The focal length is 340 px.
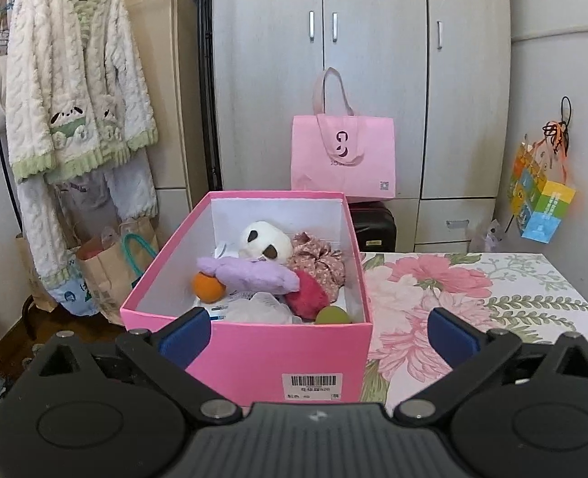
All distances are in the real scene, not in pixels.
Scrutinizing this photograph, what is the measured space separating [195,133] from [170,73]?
0.269 metres

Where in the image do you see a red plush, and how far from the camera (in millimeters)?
(307,299), 375 millimeters

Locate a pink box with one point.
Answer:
(244, 351)

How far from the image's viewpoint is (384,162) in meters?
0.974

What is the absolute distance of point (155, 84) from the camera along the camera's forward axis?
1.077m

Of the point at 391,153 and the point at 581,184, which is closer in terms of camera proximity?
the point at 581,184

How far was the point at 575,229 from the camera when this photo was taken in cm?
70.2

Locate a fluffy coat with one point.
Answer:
(76, 97)

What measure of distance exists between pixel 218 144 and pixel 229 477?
115.4 cm

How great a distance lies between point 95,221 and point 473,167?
1580 millimetres

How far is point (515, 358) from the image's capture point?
0.246 ft

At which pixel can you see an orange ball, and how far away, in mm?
(207,287), 391 mm

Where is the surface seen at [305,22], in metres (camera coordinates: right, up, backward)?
(0.027, 0.674, -0.904)

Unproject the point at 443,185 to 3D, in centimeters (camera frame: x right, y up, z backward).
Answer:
(54.4, 19.5, -114.9)

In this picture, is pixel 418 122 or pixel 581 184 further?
pixel 418 122

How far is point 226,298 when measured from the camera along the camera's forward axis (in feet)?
1.318

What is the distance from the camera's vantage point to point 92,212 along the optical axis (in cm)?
131.0

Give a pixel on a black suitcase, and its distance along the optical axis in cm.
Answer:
(373, 228), 97.2 cm

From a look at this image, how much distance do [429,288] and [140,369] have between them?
0.446 meters

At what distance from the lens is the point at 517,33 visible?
88.7cm

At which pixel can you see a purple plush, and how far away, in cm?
[253,271], 35.6 cm

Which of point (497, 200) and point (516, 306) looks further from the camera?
point (497, 200)

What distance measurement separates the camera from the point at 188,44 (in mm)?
1100
